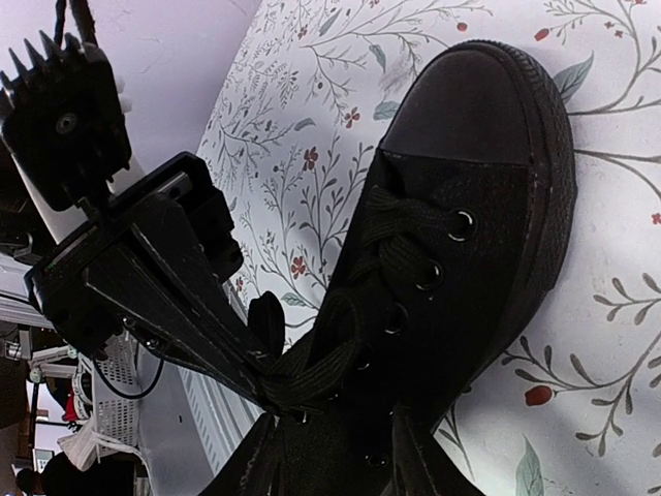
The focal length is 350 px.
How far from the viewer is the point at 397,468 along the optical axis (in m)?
0.081

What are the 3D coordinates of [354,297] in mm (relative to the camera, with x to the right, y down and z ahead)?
(7, 16, 109)

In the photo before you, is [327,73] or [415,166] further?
[327,73]

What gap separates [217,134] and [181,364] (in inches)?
15.28

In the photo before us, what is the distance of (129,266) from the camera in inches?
4.51

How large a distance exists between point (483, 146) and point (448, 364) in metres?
0.064

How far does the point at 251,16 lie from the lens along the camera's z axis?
1.735 ft

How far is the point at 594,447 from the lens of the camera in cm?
8.0

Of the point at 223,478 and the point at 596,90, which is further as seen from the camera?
the point at 596,90

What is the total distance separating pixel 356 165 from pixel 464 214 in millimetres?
121

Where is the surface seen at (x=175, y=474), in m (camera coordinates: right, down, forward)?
(-0.224, 0.325, 0.394)

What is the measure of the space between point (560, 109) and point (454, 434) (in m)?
0.127

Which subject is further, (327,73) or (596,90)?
(327,73)

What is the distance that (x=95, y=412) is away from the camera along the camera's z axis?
54.0cm

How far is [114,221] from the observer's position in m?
0.127

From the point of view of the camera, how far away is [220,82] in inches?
22.02

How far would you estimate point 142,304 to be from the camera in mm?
109
